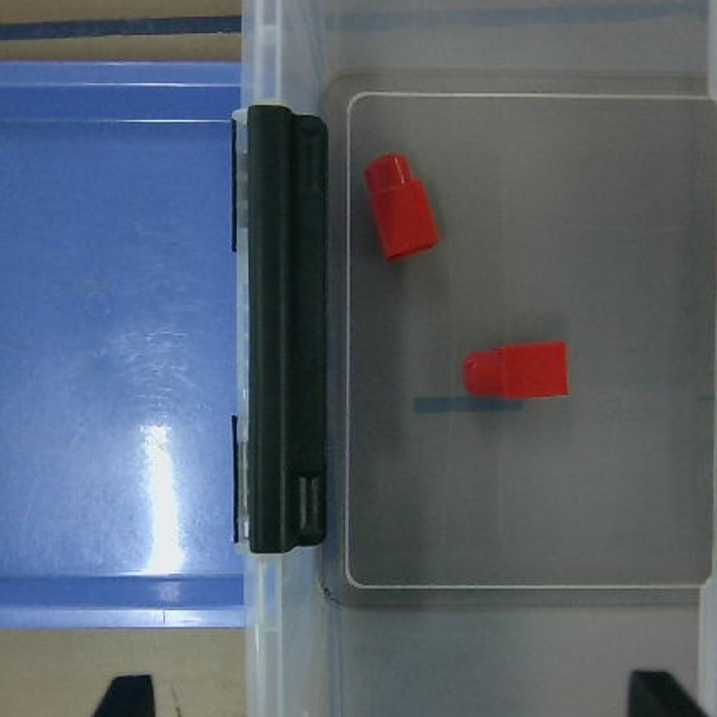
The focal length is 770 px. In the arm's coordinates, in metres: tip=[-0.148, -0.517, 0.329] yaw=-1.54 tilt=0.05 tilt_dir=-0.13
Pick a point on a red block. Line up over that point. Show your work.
Red block: pixel (519, 371)
Spot straight below the gripper: (352, 464)
Error right in the image ≈ 0.097 m
Error up in the image ≈ 0.058 m
Image right, in the arm's axes = (cos(yaw), sin(yaw)) = (cos(-1.54), sin(-1.54)) = (0.031, -1.000)
Image up, in the arm's axes = (-sin(yaw), cos(yaw)) = (1.000, 0.031)
Move = error right * image right + error up * image up = 0.097 * (0.031, -1.000) + 0.058 * (1.000, 0.031) = (0.061, -0.095) m
Goal = tip + move = (-0.148, -0.517) + (0.061, -0.095) = (-0.087, -0.612) m
Distance to move = sqrt(0.061^2 + (-0.095)^2) = 0.113 m
Already lined up (within 0.02 m)? 0.113 >= 0.02, so no
